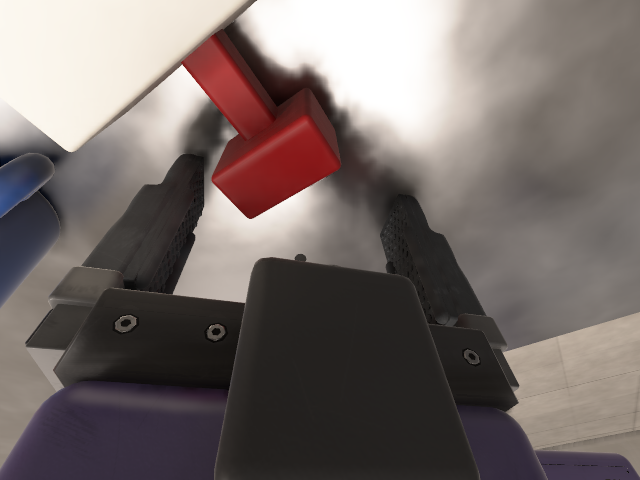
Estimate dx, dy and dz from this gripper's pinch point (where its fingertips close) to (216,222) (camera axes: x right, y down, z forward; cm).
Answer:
(-4.5, 1.1, 0.8)

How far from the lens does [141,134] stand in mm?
133

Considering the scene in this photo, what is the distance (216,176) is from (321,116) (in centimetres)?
4.1

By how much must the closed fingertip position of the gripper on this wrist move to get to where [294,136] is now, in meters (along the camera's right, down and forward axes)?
(0.002, -0.011, -0.063)

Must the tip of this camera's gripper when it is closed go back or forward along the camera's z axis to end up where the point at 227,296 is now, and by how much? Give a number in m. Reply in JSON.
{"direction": "forward", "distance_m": 0.047}

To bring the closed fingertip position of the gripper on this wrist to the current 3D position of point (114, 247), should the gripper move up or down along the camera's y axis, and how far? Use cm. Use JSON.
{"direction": "down", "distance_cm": 2.3}

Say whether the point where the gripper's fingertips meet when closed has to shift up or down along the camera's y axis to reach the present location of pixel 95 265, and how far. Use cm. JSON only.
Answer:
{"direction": "down", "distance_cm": 2.7}

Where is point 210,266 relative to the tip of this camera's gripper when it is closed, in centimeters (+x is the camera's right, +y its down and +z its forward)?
(-5.6, 3.6, 2.8)

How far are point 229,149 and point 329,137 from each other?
0.125ft

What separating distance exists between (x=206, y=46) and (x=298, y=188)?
4.9 centimetres

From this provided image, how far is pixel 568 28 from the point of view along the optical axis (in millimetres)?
113

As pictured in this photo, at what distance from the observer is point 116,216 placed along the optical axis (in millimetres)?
160

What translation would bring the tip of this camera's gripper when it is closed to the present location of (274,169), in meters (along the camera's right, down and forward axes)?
(-0.005, -0.002, -0.056)

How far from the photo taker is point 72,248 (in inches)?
6.79

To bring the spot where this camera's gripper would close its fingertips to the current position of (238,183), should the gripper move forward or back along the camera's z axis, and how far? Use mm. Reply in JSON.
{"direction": "back", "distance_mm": 53}

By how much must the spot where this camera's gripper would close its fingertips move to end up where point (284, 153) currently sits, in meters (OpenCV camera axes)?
(-0.002, -0.007, -0.060)

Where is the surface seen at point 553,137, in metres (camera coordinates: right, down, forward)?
(0.105, -0.046, 0.140)

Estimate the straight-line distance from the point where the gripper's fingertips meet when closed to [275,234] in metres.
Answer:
0.027

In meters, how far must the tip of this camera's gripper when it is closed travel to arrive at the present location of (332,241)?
0.033

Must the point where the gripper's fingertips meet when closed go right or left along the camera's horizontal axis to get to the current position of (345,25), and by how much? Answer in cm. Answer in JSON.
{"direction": "right", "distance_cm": 1.9}
